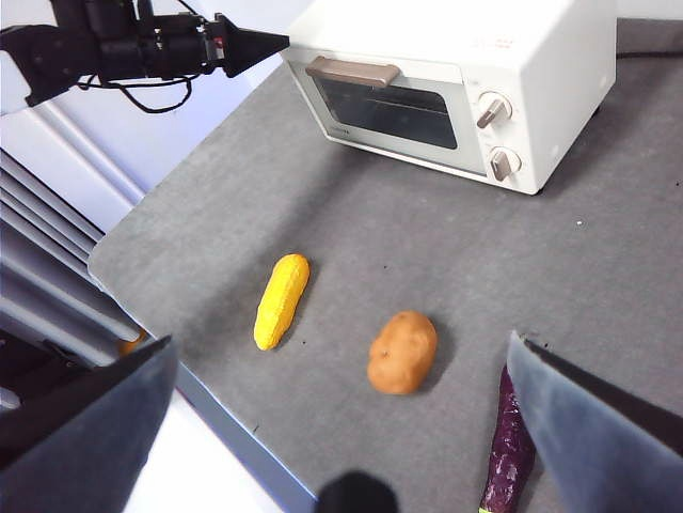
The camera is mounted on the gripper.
side-to-side offset of the eggplant at 511,454 from fingertips
13.7 cm right.
Distance the end effector must still advance to draw even with the eggplant at 511,454?
20.4 cm.
